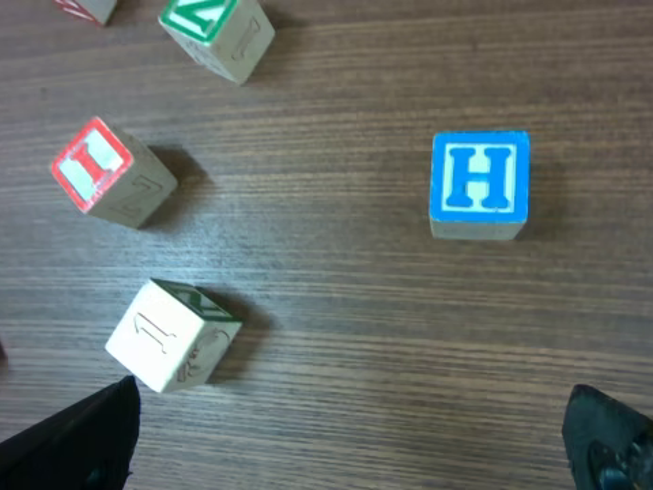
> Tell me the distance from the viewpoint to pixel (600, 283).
0.150 metres
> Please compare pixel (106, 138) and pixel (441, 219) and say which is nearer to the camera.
pixel (441, 219)
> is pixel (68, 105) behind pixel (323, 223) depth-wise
yes
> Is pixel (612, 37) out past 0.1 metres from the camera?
yes
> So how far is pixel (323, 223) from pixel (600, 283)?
0.106 metres
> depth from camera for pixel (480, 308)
0.160 metres
